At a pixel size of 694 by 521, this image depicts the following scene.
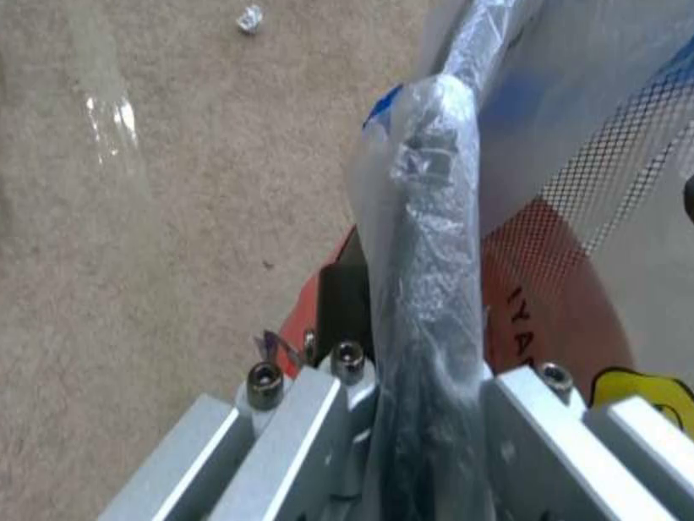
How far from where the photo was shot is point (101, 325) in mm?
383

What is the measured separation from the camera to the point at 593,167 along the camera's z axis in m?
0.189

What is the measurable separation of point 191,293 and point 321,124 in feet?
0.757

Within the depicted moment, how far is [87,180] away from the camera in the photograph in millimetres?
419

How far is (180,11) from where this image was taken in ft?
1.702

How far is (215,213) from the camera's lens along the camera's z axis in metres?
0.452

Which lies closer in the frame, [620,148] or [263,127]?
[620,148]

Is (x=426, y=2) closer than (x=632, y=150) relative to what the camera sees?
No

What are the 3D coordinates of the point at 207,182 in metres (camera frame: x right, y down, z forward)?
(-0.156, -0.065, 0.460)

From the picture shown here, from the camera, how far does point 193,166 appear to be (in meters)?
0.461

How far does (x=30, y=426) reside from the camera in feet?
1.126

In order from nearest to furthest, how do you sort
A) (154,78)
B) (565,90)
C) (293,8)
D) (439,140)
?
(439,140), (565,90), (154,78), (293,8)

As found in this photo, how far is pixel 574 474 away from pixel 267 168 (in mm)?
455

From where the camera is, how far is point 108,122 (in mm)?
445

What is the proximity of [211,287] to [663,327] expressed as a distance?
370 millimetres

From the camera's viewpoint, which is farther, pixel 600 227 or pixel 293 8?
pixel 293 8

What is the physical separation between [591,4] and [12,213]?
18.63 inches

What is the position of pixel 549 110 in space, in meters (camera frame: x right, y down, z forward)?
(0.076, -0.042, 0.155)

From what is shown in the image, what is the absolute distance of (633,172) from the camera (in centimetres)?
18.3

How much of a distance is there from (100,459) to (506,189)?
0.362 meters

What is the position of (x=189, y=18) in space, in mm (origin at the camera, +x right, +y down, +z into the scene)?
(-199, -230, 519)

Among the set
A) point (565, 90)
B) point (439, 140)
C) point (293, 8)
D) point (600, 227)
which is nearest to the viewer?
point (439, 140)

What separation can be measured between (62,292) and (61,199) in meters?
0.075
